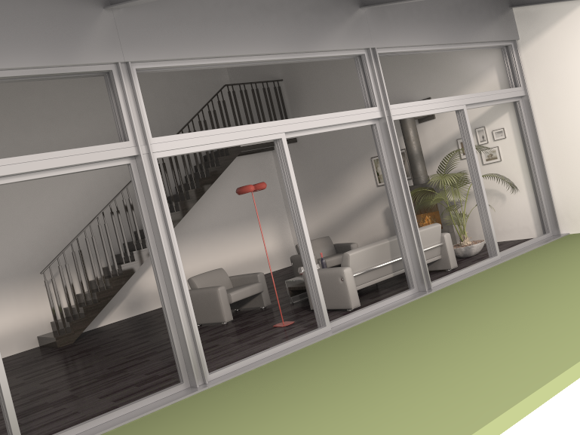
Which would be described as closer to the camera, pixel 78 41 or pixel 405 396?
pixel 405 396

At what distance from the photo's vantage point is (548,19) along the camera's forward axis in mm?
9607

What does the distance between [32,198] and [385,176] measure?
276 inches

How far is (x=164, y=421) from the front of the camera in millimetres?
5440

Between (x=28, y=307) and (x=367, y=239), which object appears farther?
(x=367, y=239)

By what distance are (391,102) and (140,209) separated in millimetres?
7203

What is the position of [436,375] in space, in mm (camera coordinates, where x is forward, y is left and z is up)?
(4883, -1074, -1162)

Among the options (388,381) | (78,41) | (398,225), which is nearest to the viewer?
(388,381)

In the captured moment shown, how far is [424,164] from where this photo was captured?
11.4 meters

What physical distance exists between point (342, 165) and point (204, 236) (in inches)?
129

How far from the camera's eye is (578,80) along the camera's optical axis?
31.0 feet

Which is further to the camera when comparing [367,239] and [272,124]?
[367,239]

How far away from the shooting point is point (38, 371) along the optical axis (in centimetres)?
936

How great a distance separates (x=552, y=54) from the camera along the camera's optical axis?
381 inches

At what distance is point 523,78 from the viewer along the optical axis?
32.9 ft

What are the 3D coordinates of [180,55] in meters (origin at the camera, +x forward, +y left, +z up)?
(6.48, 1.05, 1.57)

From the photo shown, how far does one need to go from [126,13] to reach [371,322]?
400 centimetres

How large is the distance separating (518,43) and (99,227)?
299 inches

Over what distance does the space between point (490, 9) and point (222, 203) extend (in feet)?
23.3

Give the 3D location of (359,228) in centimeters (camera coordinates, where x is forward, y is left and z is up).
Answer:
(1368, -143, -22)

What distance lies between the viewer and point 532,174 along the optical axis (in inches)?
400

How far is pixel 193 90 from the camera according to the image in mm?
15580

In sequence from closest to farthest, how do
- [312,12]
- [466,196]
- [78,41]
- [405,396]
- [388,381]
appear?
1. [405,396]
2. [388,381]
3. [78,41]
4. [312,12]
5. [466,196]
